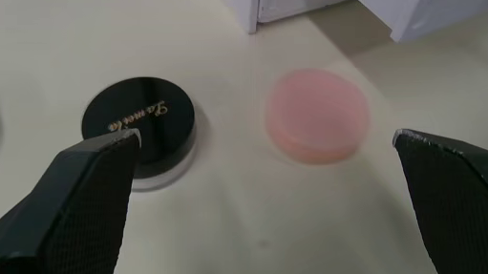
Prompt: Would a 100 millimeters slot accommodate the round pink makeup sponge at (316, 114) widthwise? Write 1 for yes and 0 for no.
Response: 1

